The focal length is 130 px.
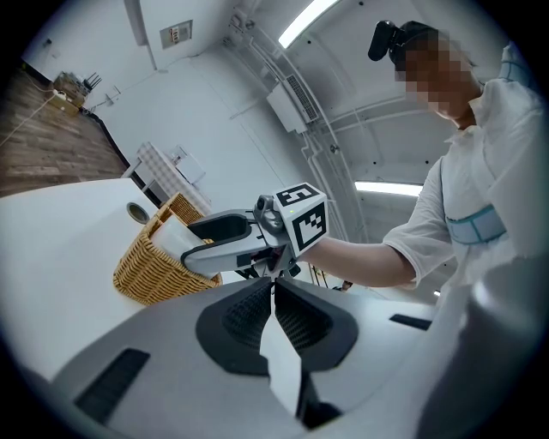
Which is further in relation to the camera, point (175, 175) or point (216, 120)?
point (216, 120)

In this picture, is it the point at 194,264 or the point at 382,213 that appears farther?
the point at 382,213

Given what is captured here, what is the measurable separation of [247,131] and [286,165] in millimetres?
1069

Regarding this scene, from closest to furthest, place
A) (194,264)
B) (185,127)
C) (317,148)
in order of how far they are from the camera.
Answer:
(194,264)
(185,127)
(317,148)

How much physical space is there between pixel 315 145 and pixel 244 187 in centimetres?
160.0

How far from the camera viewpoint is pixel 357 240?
164.17 inches

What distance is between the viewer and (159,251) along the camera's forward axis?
0.11 meters

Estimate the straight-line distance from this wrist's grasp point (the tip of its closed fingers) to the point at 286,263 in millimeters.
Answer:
61

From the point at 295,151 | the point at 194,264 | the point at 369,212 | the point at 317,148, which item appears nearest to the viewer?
the point at 194,264

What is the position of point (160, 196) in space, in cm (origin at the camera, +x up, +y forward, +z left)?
(33.8, 172.2, 186.8)

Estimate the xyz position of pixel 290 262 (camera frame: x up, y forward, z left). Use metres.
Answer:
(-0.064, 0.174, -0.022)

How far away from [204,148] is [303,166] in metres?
2.13

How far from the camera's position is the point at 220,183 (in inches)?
86.48

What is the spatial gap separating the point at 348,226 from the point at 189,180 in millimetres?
4157

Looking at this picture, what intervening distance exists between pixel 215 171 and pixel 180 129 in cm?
96.0

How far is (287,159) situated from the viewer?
106.26 inches

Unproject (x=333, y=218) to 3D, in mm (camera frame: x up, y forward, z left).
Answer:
(-25, 3277, -1565)

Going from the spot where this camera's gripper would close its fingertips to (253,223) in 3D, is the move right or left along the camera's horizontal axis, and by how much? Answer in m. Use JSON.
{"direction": "left", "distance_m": 0.038}

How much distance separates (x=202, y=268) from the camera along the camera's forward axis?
0.13 m

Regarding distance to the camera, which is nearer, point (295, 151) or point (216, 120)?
point (216, 120)

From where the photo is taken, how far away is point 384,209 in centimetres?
284.5

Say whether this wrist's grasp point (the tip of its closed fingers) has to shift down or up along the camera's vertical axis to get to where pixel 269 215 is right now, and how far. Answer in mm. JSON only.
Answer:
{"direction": "up", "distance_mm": 56}

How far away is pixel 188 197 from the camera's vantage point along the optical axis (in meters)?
1.12

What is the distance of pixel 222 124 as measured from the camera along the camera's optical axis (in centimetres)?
194.5

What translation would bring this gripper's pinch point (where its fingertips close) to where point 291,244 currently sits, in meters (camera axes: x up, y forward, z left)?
(0.020, 0.045, -0.012)

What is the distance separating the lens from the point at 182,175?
130.0cm

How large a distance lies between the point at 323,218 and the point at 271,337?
0.46 meters
